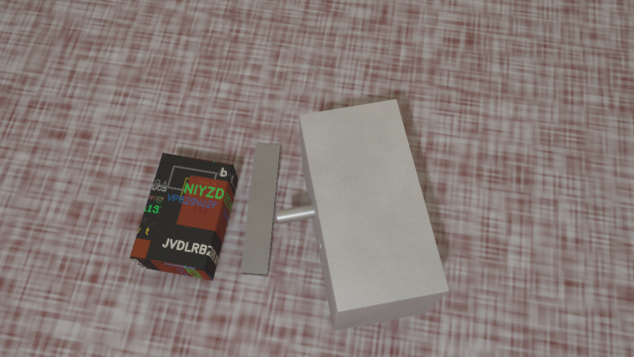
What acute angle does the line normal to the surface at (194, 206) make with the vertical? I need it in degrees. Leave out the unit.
0

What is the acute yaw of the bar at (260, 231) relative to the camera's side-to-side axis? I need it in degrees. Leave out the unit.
86

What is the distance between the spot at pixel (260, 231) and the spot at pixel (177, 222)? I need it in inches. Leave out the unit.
1.8

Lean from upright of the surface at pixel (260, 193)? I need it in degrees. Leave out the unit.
90

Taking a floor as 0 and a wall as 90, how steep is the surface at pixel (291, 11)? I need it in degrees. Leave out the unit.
0

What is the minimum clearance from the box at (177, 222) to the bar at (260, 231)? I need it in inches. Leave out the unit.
0.3

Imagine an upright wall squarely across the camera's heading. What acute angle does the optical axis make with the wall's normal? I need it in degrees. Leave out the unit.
67

